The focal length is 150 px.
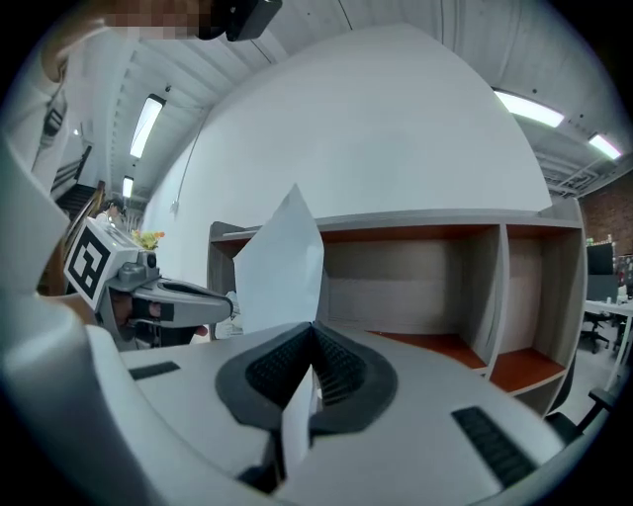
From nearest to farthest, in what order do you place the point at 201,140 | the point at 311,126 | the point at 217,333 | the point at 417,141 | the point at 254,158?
the point at 217,333
the point at 417,141
the point at 311,126
the point at 254,158
the point at 201,140

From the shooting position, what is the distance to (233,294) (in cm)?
27.6

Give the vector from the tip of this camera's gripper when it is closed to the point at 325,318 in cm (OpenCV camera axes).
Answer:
(2.7, 11.1, 22.8)

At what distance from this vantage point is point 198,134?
1.007m

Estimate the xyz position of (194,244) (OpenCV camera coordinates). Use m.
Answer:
(-0.681, -0.027, 0.691)

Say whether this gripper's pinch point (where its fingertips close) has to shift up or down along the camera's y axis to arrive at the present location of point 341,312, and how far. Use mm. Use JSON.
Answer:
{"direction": "down", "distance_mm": 98}

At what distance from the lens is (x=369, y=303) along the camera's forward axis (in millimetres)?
315

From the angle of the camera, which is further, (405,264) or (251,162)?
(251,162)

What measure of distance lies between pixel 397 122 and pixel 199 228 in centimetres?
96.4

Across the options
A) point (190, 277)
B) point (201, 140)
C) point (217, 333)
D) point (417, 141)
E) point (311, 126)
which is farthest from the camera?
point (201, 140)

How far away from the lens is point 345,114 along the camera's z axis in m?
0.380

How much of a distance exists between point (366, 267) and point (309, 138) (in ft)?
1.450

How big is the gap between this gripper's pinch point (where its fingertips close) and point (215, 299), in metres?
0.120

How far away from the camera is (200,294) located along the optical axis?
0.158 meters

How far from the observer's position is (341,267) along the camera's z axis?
35.0cm

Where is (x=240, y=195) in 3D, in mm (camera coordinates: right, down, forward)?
(-307, -218, 543)

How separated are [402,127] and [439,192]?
8.28 inches

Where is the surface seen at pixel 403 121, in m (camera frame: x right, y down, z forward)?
(0.239, -0.360, 0.306)

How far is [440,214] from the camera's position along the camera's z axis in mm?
255

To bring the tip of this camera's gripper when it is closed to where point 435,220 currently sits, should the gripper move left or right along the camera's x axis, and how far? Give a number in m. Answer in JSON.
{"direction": "right", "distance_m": 0.163}

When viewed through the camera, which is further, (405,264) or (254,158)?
(254,158)

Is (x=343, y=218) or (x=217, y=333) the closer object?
(x=217, y=333)

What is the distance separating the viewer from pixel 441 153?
264mm

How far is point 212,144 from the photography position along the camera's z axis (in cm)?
77.4

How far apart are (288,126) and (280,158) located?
6.34 inches

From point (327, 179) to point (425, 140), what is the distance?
28.3 cm

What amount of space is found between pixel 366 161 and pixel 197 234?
86.3 cm
